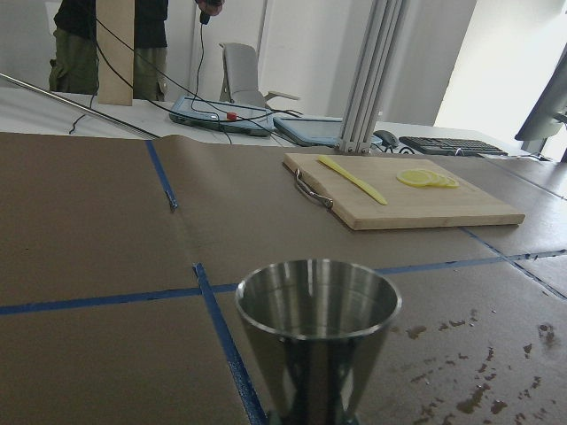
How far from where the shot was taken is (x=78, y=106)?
3.105ft

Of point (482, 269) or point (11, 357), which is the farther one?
point (482, 269)

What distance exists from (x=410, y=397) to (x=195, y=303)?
185mm

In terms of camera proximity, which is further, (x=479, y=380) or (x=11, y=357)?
(x=479, y=380)

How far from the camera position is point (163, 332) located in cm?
31.4

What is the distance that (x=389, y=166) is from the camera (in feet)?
2.452

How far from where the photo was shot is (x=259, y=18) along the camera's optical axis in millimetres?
2533

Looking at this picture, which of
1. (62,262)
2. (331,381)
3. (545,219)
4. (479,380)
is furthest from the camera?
(545,219)

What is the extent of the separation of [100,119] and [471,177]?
2.707 ft

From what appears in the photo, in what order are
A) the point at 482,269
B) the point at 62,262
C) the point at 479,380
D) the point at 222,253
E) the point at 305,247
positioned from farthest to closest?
the point at 482,269
the point at 305,247
the point at 222,253
the point at 62,262
the point at 479,380

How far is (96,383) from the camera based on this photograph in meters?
0.264

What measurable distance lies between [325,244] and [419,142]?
1.065m

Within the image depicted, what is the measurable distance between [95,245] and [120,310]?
0.099 metres

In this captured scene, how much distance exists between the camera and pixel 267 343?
14.7 cm

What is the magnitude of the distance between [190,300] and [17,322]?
4.94 inches

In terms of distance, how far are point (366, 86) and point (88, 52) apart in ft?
3.698

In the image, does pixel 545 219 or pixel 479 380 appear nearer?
pixel 479 380

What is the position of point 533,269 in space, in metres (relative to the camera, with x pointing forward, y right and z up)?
(0.527, 0.320, -0.070)

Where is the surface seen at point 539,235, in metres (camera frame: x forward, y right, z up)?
(0.636, 0.395, -0.031)

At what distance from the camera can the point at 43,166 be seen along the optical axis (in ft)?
1.730

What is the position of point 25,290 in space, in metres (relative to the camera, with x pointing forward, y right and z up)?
(0.325, -0.205, -0.060)

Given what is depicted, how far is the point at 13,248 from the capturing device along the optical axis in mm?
369

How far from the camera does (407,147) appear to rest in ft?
4.631
